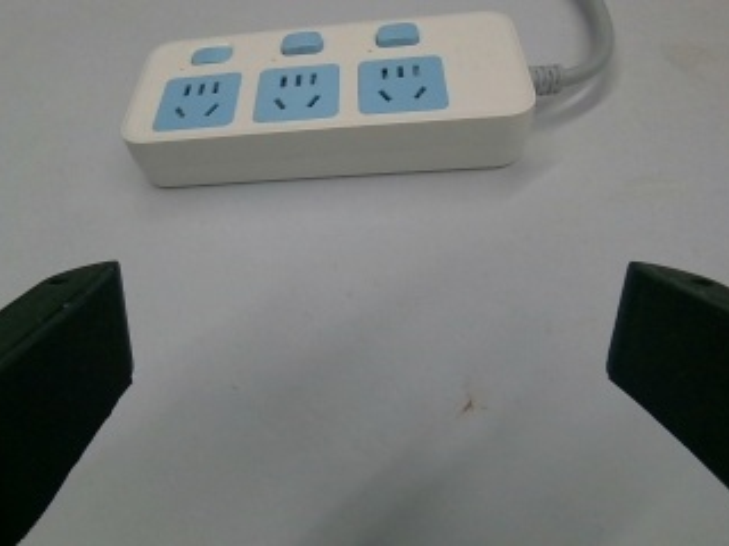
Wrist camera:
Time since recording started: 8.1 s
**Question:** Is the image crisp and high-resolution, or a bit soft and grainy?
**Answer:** A bit soft and grainy

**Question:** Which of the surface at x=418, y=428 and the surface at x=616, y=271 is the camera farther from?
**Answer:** surface at x=616, y=271

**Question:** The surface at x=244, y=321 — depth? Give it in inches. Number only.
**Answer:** 7

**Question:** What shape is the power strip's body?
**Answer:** It is a long rectangular block with rounded corners.

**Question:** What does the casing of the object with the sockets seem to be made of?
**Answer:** Hard plastic

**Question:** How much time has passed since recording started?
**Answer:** 8.1 s

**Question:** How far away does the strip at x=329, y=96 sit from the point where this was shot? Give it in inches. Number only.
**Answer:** 8

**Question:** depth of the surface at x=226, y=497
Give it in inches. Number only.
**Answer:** 6

